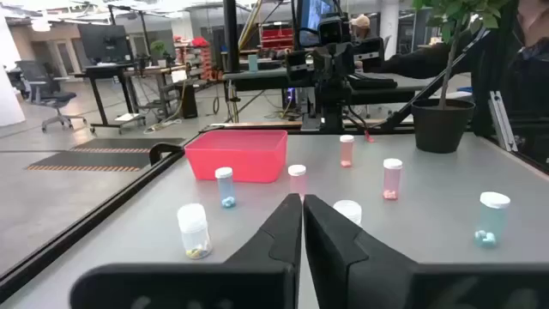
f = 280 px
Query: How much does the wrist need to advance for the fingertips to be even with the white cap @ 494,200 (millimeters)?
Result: 228 mm
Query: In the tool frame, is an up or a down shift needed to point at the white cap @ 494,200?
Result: down
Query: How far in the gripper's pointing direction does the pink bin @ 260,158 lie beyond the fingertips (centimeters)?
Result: 42.4 cm
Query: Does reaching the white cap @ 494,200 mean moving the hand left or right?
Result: right
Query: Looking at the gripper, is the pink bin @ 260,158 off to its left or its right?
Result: left
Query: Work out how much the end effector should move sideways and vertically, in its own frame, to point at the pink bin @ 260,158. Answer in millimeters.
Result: left by 45 mm and down by 136 mm
